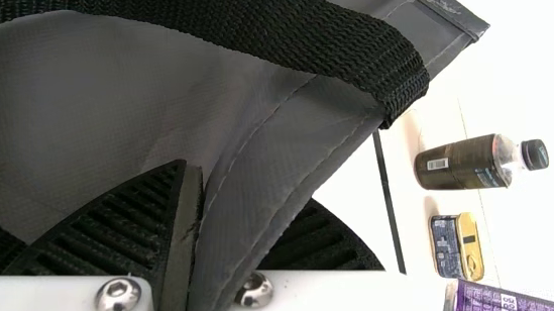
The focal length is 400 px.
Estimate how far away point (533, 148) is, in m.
0.511
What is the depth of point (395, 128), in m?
0.607
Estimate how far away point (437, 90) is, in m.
0.717
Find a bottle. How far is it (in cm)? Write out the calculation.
Position in the image: (482, 163)
Edges: (479, 137), (483, 187)
Size in pixels = sqrt((483 - 479)^2 + (187 - 137)^2) = 50 px
True size ≈ 7.0 cm
Depth = focal length * true size / size in pixels = 400 * 7.0 / 50 = 56.0 cm
